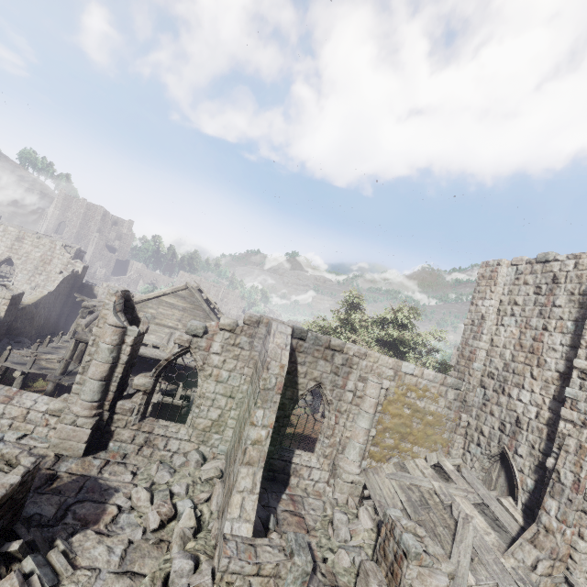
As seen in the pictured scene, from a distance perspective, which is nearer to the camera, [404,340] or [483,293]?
[483,293]

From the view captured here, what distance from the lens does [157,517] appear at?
25.5 feet

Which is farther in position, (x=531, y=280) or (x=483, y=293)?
(x=483, y=293)

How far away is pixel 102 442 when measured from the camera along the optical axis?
1025 cm

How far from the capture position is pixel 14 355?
1572 cm

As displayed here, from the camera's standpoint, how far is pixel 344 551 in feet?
27.9

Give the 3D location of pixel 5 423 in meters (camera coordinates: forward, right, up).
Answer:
(9.66, -9.46, -4.27)

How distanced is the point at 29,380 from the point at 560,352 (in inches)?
1057

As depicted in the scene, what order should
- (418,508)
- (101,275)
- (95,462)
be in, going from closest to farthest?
1. (95,462)
2. (418,508)
3. (101,275)

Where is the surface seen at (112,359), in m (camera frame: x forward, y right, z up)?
(9.91, -6.12, -2.22)

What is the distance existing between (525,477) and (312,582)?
27.3ft

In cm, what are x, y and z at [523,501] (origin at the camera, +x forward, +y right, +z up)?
(1016, 796, -719)

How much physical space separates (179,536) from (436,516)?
839 cm

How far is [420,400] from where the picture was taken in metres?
12.9

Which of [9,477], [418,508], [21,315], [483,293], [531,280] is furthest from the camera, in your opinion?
[21,315]

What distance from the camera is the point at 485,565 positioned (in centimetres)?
852

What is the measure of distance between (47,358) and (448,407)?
63.7 ft

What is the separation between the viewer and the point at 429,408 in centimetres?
1304

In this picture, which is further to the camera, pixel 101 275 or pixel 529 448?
pixel 101 275

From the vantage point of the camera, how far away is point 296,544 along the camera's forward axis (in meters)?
7.05

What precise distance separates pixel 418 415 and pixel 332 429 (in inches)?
157

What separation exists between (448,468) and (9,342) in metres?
29.7

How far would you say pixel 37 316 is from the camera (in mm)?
25922
